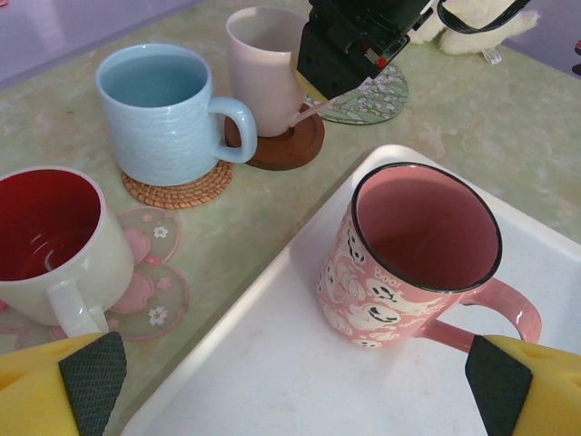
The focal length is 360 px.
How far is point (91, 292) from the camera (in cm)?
22.8
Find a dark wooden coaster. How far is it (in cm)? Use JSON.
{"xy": [293, 149], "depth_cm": 37.5}
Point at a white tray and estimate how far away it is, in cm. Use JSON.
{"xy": [277, 374], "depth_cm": 25.5}
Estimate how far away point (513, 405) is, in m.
0.075
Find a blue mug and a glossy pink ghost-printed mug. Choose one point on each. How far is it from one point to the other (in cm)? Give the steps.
Blue mug: at (162, 108), depth ≈ 26.5 cm
Glossy pink ghost-printed mug: at (416, 252), depth ≈ 26.8 cm
Difference across the image ≈ 21.8 cm
Depth difference = 26.8 - 26.5 = 0.3 cm
Total distance = sqrt(difference across the image^2 + depth difference^2) = sqrt(21.8^2 + 0.3^2) = 21.8 cm
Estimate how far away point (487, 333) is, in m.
0.291
